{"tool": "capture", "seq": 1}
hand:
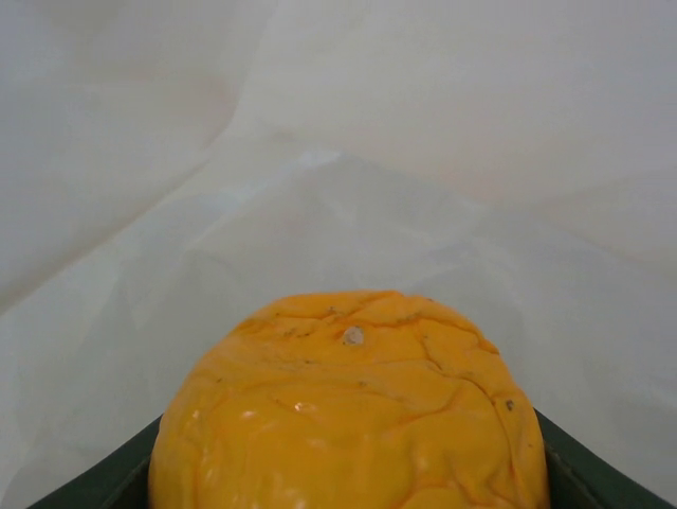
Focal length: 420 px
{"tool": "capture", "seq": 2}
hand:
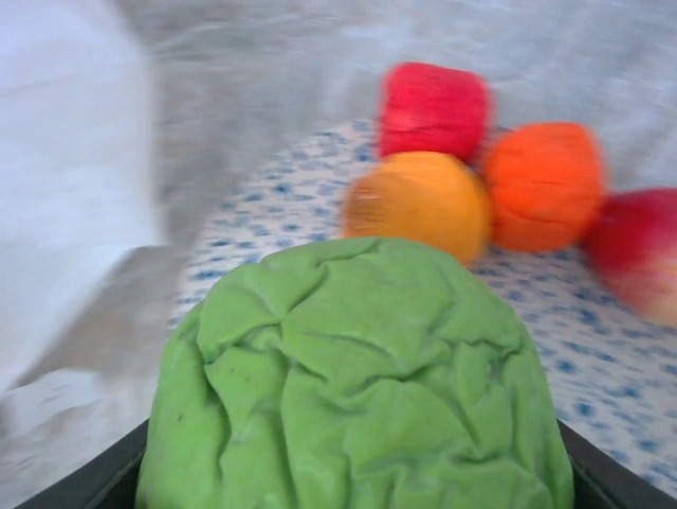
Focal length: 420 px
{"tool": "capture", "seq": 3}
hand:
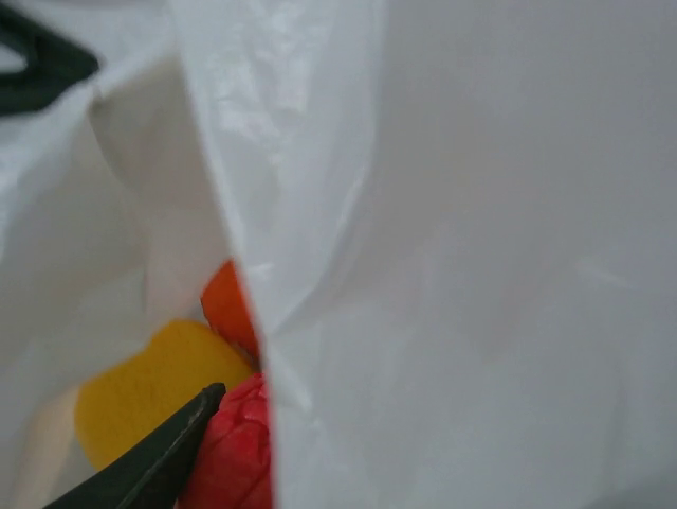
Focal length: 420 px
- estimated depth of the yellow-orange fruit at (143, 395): 17.1 cm
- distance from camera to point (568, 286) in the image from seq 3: 9.3 cm
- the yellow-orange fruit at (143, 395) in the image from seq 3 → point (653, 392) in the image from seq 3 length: 17.4 cm
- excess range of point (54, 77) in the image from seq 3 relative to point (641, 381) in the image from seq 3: 2.2 cm
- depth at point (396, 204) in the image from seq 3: 9.8 cm
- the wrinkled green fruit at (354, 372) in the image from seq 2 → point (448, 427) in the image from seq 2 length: 1.6 cm
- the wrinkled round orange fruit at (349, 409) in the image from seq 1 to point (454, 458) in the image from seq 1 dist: 1.7 cm
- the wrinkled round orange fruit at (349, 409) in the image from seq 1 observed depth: 6.3 cm
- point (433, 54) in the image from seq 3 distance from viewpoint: 10.2 cm
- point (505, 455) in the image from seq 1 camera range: 6.5 cm
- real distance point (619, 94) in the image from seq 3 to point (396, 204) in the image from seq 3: 5.8 cm
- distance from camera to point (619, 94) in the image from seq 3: 9.6 cm
